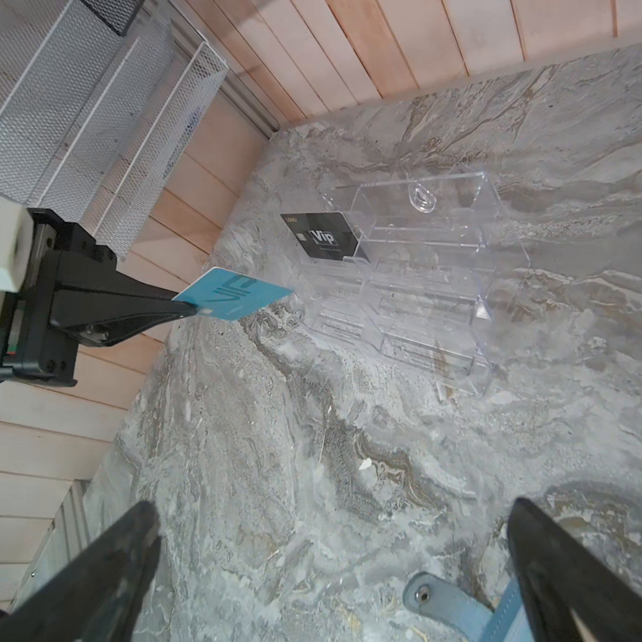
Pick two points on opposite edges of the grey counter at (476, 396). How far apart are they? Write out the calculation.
True size ~ 42.2 cm
Opposite edges: (476, 81), (476, 595)
Size in pixels = 595 - 81 = 514 px
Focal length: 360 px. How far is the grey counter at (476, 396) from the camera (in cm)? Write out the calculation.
Depth = focal length * true size / size in pixels = 360 * 42.2 / 514 = 29.6 cm
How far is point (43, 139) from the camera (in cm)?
45.1
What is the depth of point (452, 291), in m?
0.302
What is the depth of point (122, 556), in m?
0.076
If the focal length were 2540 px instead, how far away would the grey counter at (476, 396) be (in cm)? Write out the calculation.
Depth = focal length * true size / size in pixels = 2540 * 42.2 / 514 = 208.5 cm
